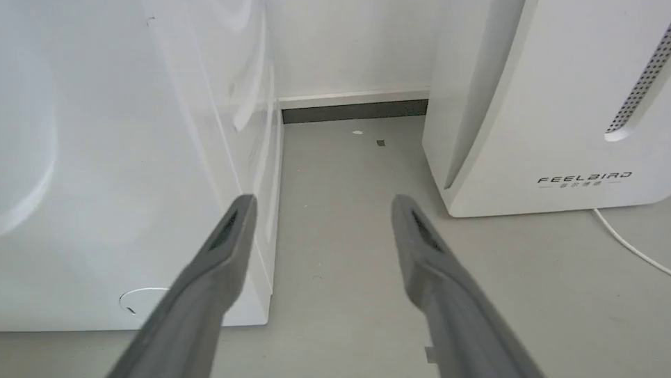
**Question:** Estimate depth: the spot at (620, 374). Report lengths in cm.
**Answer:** 43.6

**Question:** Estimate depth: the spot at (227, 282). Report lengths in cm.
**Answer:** 8.3

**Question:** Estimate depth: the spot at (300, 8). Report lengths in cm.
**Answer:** 67.6

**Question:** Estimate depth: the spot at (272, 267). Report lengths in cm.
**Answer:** 52.8

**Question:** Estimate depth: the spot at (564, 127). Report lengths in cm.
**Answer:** 46.5

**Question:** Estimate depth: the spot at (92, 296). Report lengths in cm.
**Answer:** 38.3

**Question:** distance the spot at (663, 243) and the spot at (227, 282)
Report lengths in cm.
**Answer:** 75.4

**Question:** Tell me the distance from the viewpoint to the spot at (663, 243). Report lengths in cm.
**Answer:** 57.3

